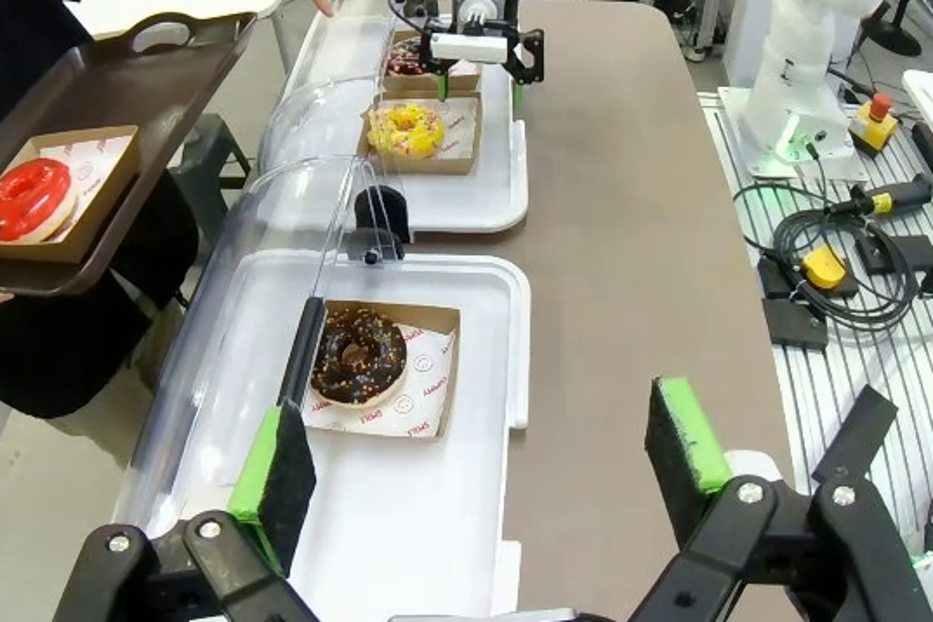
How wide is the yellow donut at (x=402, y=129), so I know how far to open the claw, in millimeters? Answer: 91 mm
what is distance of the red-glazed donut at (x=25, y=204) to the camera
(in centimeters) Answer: 40.7 cm
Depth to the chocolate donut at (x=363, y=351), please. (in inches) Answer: 21.6 in
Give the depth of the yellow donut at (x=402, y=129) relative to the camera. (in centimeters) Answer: 76.8 cm
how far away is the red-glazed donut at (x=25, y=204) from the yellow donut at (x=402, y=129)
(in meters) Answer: 0.464 m
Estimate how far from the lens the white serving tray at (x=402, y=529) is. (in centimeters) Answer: 45.7 cm
